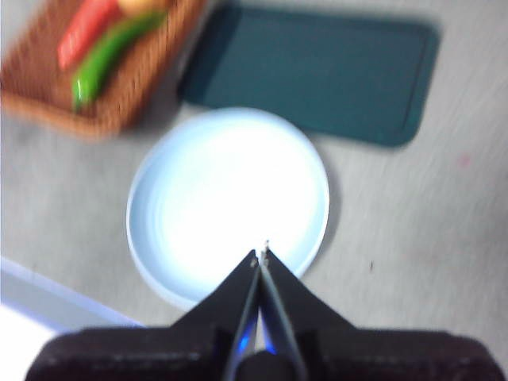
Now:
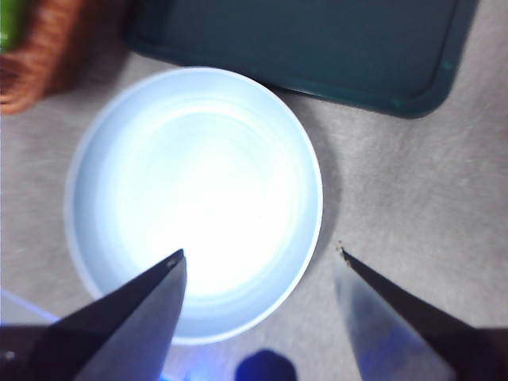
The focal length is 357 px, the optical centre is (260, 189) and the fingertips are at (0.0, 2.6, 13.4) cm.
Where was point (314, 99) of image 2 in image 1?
[322, 134]
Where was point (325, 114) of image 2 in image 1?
[330, 146]
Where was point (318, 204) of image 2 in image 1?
[325, 206]
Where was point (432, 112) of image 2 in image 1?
[406, 144]
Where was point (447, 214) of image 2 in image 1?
[420, 213]
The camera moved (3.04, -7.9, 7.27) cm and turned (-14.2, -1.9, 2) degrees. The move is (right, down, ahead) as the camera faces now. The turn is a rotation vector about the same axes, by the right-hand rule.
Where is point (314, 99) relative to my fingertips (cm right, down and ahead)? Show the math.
Same point in image 1: (322, 134)
Lens distortion: small
Without the rotation = (322, 134) rotated by (14.2, 1.9, -2) degrees = (336, 34)
Shift in y = 34 - 99 = -65 px
Pixels from centre = 34 - 189 = -155 px
Depth = (focal length × move down - pixels from centre × move ahead) / shift = (357 × (-7.9) - (-155) × 7.27) / (-65) = (-2820.3 - (-1126.85)) / (-65) = -1693.45 / (-65) = 26.1 cm
Right of the camera = (x - centre x) × depth / focal length = (314 - 260) × 26.1 / 357 = 3.9 cm
Down from the camera = (y - centre y) × depth / focal length = (99 - 189) × 26.1 / 357 = -6.6 cm
From the fingertips = (right, down, depth) - fingertips = (3.9, -6.6, 26.1) - (0.0, 2.6, 13.4) = (3.9, -9.2, 12.7) cm
Is that point where the fingertips would close? no
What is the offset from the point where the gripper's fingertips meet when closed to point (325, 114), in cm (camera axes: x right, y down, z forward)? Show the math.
Same point in image 1: (330, 146)
Lens distortion: small
Without the rotation = (330, 146) rotated by (14.2, 1.9, -2) degrees = (344, 48)
Shift in y = 48 - 114 = -66 px
Pixels from centre = 48 - 189 = -141 px
Depth = (focal length × move down - pixels from centre × move ahead) / shift = (357 × (-7.9) - (-141) × 7.27) / (-66) = (-2820.3 - (-1025.07)) / (-66) = -1795.23 / (-66) = 27.2 cm
Right of the camera = (x - centre x) × depth / focal length = (325 - 260) × 27.2 / 357 = 5.0 cm
Down from the camera = (y - centre y) × depth / focal length = (114 - 189) × 27.2 / 357 = -5.7 cm
From the fingertips = (right, down, depth) - fingertips = (5.0, -5.7, 27.2) - (0.0, 2.6, 13.4) = (5.0, -8.3, 13.8) cm
Is that point where the fingertips would close? no
